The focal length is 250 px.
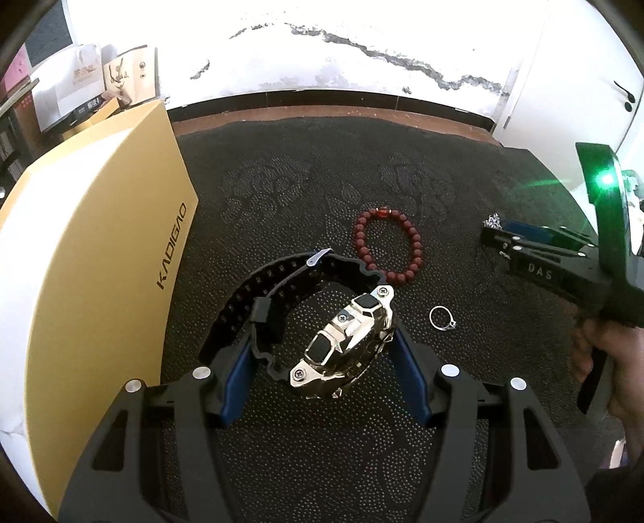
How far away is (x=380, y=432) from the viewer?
0.12 m

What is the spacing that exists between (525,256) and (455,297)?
6.7 centimetres

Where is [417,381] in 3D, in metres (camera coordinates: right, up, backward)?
(0.033, -0.042, -0.073)

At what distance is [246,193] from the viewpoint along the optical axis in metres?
0.22

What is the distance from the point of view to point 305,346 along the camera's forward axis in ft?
0.49

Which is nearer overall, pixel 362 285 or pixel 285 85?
pixel 362 285

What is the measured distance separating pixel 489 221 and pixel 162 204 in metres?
0.30

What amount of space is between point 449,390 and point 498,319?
5.71 inches

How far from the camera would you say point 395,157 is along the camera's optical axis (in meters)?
0.26

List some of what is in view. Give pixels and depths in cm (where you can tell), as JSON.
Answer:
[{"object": "tan box", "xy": [101, 262]}, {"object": "small silver ring", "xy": [442, 318]}, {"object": "watch", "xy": [346, 334], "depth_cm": 8.1}, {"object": "black dotted cloth", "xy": [362, 169], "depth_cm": 24.6}]

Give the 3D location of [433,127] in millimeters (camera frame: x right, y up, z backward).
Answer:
(679, 818, -1250)

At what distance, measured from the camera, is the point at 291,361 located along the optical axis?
0.14 meters

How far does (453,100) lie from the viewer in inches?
48.43

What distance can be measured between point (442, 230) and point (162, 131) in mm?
245

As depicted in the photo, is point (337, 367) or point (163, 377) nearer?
point (337, 367)

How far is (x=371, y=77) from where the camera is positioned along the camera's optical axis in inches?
44.60

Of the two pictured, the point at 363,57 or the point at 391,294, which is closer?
the point at 391,294

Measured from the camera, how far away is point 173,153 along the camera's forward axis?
0.15m
